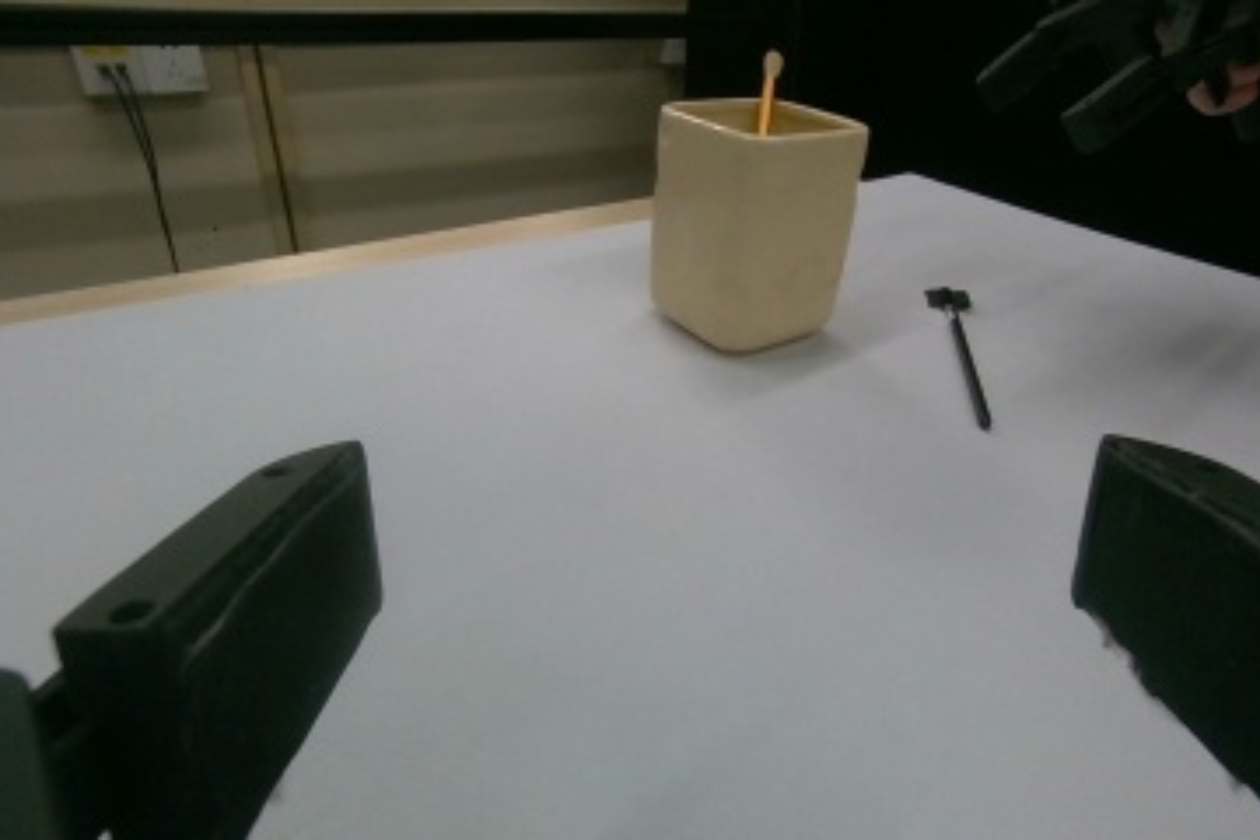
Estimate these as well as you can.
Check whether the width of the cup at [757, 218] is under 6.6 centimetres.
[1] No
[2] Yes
[1]
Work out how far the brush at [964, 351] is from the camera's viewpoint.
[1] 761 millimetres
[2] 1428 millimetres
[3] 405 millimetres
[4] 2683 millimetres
[3]
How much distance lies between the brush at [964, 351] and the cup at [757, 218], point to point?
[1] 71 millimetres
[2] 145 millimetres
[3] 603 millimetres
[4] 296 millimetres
[2]
